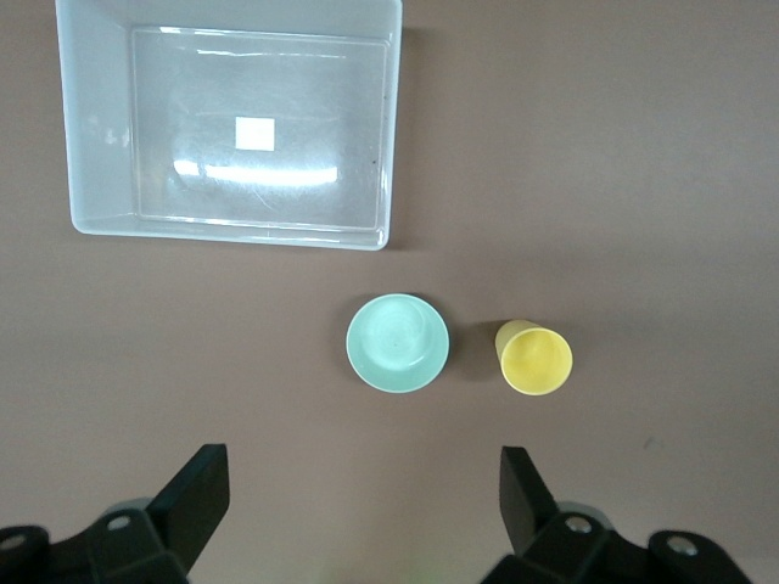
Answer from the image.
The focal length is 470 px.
Prompt: If this photo were printed and then turned round through a full circle, which side would the cup be on, left or right?
A. right
B. left
Response: A.

Prompt: Which image half, left or right, should the arm drop a lid in so it shares a side with the cup?
A. left
B. right
Response: B.

